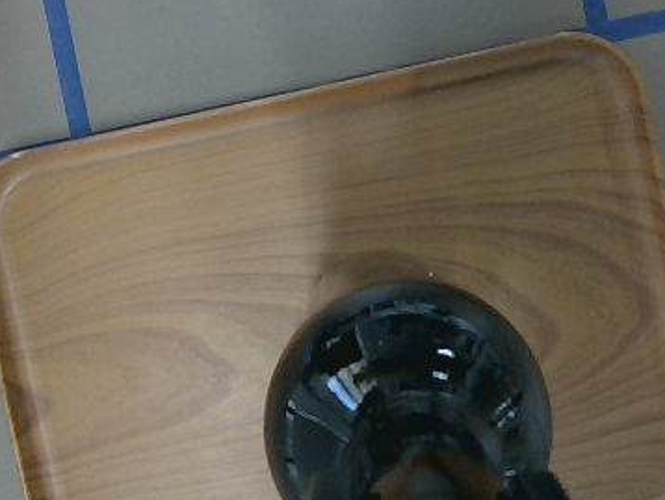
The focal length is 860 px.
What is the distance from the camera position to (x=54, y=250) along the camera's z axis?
15.80 inches

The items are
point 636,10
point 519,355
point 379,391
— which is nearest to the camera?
point 379,391

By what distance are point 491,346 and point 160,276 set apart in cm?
22.3

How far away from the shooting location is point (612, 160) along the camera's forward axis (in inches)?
14.95

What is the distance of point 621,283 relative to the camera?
0.383 meters

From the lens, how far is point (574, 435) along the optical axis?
38.8cm

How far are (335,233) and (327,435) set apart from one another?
20.1cm

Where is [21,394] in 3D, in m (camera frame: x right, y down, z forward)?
(-0.143, 0.067, 0.407)

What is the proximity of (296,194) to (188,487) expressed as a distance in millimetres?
144

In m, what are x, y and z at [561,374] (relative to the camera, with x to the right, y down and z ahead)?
(0.104, 0.056, 0.388)

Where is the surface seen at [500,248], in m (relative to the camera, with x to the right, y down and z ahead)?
(0.076, -0.001, 0.387)

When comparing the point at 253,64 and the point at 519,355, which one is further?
the point at 253,64

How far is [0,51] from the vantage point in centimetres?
40.1

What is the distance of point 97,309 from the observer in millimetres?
402

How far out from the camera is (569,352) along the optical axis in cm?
38.7

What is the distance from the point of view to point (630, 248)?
38.1 centimetres

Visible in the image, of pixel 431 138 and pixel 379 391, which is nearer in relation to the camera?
pixel 379 391

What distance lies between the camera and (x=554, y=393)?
388 millimetres

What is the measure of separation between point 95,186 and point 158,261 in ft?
0.147

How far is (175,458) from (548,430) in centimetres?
23.1

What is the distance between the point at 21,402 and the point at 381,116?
212 millimetres

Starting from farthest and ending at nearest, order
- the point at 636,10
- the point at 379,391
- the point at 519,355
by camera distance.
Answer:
the point at 636,10
the point at 519,355
the point at 379,391
